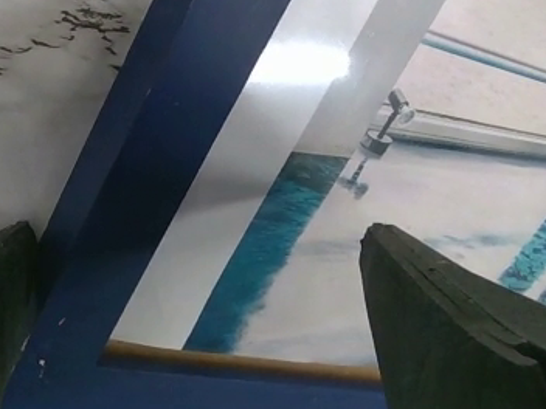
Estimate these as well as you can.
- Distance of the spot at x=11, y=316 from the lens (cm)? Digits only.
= 13.0
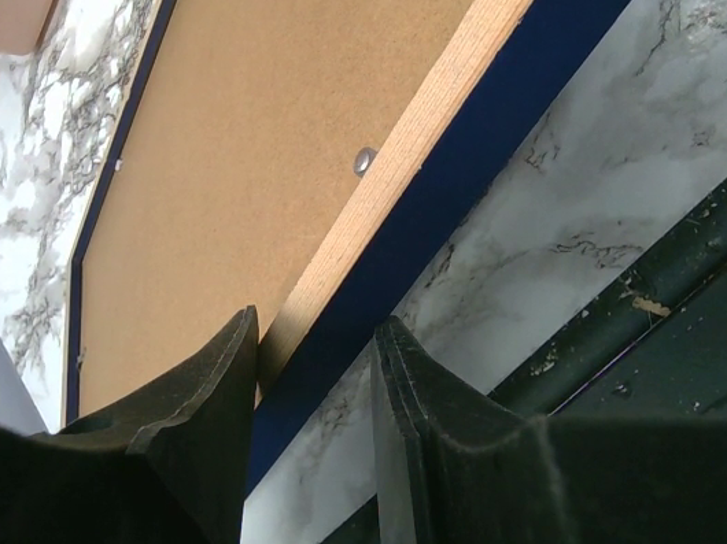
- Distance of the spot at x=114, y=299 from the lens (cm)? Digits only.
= 32.4
